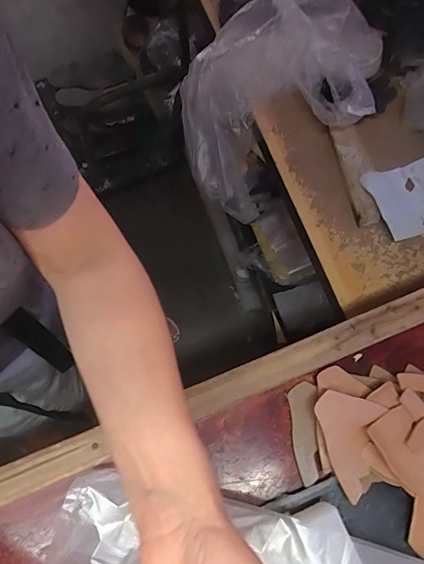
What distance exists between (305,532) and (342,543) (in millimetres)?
31

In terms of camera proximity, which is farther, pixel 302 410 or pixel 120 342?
pixel 302 410

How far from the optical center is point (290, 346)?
408mm

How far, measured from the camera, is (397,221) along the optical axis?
649 millimetres

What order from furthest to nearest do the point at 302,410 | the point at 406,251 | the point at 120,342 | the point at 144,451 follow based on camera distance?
1. the point at 406,251
2. the point at 302,410
3. the point at 120,342
4. the point at 144,451

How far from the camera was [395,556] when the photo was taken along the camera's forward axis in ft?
1.048

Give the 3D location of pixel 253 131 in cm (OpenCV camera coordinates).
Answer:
(7.9, -28.8, 74.9)

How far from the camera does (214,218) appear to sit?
55.58 inches

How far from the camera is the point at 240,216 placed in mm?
816

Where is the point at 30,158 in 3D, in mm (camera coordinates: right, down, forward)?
(-112, -76, 239)

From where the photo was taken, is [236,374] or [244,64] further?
[244,64]

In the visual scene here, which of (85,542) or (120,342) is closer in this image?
(120,342)

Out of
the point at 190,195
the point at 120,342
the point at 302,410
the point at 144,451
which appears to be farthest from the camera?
the point at 190,195

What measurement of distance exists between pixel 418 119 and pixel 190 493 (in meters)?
0.764

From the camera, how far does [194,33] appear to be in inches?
55.03

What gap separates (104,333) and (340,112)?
0.573m

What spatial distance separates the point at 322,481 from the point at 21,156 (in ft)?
1.212

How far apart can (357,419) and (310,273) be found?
2.380 ft

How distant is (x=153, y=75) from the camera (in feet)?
5.038

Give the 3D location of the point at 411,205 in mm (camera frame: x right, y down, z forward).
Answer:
(339, -129, 667)

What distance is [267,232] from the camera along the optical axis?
1.189 m

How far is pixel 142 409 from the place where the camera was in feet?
0.804

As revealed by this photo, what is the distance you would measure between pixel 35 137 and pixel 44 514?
1.088 feet
